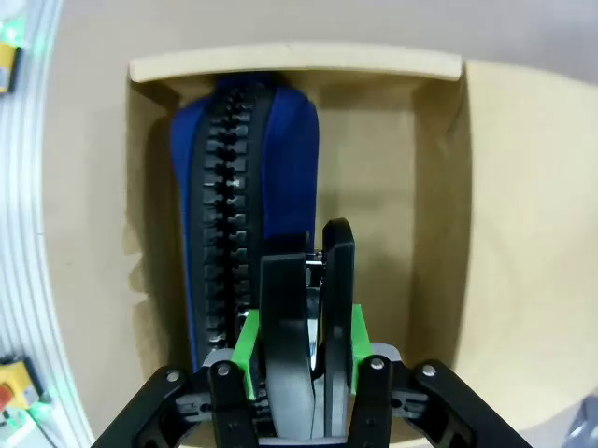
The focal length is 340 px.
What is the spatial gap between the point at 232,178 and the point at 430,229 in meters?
0.143

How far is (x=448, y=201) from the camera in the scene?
19.2 centimetres

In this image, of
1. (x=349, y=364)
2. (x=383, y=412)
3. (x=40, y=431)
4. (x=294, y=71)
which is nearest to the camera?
(x=383, y=412)

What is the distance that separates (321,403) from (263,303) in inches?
1.94

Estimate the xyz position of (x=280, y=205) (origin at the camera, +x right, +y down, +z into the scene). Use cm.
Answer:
(-0.9, -1.2, 16.2)

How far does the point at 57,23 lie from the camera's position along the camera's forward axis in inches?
8.46

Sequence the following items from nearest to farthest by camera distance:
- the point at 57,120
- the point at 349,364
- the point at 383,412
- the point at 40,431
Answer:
the point at 383,412
the point at 349,364
the point at 57,120
the point at 40,431

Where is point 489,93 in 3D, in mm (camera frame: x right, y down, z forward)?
(102, -74, 151)

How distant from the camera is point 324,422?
0.125 metres

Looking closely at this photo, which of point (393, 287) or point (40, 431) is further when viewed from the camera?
point (40, 431)

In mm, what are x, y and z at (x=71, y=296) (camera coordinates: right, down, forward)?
(-205, 59, 254)

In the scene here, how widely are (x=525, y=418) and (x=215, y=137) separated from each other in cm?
27.2

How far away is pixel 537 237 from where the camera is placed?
160mm

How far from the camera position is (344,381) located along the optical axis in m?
0.123

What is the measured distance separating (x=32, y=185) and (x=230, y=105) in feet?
1.344

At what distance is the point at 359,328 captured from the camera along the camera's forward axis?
0.125 m

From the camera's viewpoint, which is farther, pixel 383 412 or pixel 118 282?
pixel 118 282

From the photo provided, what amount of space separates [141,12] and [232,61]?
157mm

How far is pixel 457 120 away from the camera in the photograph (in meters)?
0.172

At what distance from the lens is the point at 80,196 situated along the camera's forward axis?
24.1 cm

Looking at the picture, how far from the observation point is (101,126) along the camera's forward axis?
0.764 ft

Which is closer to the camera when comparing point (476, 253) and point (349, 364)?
point (349, 364)

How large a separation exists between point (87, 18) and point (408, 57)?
274 millimetres
